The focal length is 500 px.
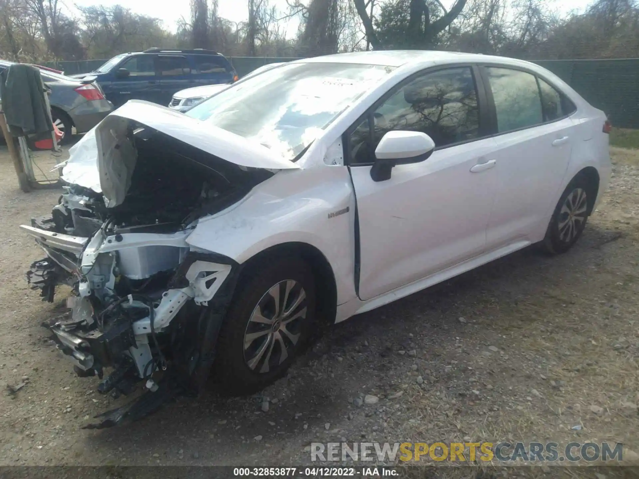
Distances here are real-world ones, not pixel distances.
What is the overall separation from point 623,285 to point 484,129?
5.87ft

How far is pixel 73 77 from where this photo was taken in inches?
418

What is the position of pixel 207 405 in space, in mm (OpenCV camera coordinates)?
(-606, 902, 2730)

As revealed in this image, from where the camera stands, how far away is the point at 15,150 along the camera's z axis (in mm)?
6824

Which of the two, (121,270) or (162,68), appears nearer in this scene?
(121,270)

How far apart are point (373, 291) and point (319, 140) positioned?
0.98 metres

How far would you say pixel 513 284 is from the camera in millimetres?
4137

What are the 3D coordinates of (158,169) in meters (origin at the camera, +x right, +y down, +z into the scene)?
(-0.96, -0.42, 3.02)

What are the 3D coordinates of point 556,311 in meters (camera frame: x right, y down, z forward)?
(1.74, 0.53, 3.70)

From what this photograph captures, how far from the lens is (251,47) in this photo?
27891mm

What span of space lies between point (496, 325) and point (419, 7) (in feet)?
57.5

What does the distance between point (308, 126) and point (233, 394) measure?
5.16ft

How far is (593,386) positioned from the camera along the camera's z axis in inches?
113

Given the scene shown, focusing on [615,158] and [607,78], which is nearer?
[615,158]

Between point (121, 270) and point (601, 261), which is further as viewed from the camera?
point (601, 261)

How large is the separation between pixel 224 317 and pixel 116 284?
22.7 inches

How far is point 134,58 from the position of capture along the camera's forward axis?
1233cm

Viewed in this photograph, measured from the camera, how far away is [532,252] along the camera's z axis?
477 cm

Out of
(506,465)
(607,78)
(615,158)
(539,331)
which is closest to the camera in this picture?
(506,465)

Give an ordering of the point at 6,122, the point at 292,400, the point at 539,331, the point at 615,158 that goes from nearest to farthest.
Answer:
the point at 292,400
the point at 539,331
the point at 6,122
the point at 615,158

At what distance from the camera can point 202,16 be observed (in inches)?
1150

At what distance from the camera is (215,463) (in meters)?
2.35

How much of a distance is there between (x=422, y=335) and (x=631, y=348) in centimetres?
132
